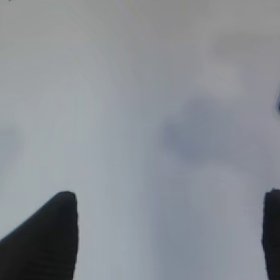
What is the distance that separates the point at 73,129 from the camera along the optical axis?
36.3cm

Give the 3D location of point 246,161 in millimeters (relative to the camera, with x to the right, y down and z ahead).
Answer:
(105, 21, 370)

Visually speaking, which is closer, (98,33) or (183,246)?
(183,246)

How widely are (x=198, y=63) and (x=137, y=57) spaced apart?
2.52 inches

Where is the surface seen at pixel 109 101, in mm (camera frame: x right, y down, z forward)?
(-30, -37, 372)

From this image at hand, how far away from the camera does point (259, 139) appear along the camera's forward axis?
0.376m

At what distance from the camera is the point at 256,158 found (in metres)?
0.372

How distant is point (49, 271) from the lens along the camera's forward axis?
0.098 meters

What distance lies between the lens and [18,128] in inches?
14.13

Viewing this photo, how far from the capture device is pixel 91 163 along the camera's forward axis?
35.7cm

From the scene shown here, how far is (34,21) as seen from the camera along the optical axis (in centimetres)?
38.4

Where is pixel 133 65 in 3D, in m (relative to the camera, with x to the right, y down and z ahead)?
(-0.007, -0.076, 0.383)

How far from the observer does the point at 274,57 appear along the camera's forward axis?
1.309 ft

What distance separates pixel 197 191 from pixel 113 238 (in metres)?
0.087

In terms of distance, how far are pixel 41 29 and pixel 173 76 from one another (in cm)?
14.0

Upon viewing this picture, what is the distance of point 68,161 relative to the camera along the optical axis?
1.168ft

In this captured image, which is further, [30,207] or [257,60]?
[257,60]

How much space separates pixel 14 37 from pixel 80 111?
9.9 centimetres

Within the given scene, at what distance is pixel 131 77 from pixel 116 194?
4.54 inches

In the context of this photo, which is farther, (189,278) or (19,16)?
(19,16)

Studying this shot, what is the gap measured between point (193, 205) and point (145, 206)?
45 millimetres
